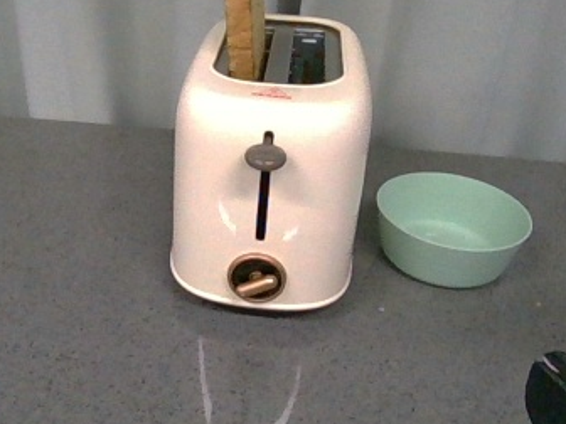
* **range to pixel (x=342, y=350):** 18 inches
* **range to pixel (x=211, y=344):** 18 inches
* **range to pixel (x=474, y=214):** 23 inches
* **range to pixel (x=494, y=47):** 28 inches
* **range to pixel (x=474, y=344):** 19 inches
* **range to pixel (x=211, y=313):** 19 inches
